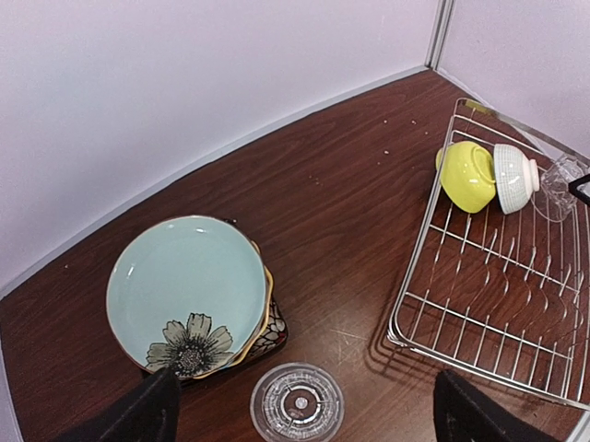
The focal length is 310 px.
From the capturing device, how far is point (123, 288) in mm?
326

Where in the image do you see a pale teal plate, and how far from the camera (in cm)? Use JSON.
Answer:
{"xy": [185, 286], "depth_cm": 33.8}

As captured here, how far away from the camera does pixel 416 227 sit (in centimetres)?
43.4

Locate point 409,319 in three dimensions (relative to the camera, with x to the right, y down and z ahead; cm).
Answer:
(13.5, 11.3, 36.6)

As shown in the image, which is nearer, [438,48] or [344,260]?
[344,260]

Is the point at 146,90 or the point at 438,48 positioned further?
the point at 438,48

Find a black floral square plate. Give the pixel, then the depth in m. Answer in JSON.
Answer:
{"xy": [269, 340], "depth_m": 0.339}

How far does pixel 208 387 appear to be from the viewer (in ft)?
1.08

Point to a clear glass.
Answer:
(297, 403)

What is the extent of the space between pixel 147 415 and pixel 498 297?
0.44 meters

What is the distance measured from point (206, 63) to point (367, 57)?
1.158ft

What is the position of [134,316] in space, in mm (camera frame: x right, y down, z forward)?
(-195, 99, 313)

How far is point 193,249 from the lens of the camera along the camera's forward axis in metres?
0.36

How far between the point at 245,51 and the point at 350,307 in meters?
0.41

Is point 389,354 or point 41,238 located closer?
point 389,354

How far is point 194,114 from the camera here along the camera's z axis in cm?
45.9

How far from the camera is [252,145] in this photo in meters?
0.53

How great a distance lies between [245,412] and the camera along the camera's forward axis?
31.5 cm

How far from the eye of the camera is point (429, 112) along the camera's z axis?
22.52 inches

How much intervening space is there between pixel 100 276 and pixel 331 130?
0.47 m
